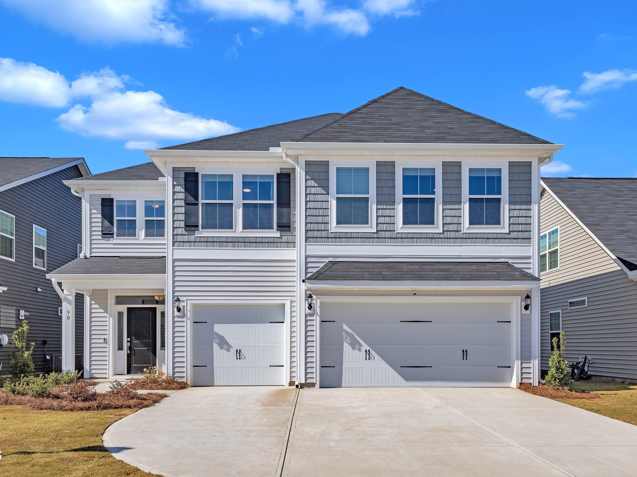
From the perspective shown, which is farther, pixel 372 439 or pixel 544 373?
pixel 544 373

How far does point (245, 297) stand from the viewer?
1270 centimetres

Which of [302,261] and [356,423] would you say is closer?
[356,423]

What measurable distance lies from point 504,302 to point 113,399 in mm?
8367

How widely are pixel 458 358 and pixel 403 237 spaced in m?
2.98

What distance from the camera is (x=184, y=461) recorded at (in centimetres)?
605

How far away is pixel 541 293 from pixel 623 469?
13993 millimetres

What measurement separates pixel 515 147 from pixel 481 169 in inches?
34.0

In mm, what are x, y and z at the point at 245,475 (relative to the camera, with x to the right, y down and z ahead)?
(-723, 2365, 5519)

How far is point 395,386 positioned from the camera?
12250 mm

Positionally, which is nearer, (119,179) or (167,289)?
(167,289)

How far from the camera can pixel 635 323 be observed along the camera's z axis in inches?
545

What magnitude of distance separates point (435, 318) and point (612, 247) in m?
5.90

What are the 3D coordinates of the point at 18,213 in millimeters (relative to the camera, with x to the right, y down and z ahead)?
(-9270, -771, 17166)

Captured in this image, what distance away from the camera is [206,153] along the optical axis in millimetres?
12556

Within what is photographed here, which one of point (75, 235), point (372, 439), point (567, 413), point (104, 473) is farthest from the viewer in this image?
point (75, 235)

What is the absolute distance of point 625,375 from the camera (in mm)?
14169

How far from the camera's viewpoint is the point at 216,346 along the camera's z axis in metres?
12.7

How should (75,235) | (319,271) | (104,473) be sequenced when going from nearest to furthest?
(104,473)
(319,271)
(75,235)

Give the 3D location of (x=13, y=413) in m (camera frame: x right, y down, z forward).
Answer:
(-4.99, 2.88, 9.13)

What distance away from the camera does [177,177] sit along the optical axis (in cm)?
1277

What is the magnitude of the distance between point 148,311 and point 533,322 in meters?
9.59

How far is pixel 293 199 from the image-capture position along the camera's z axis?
1288 centimetres
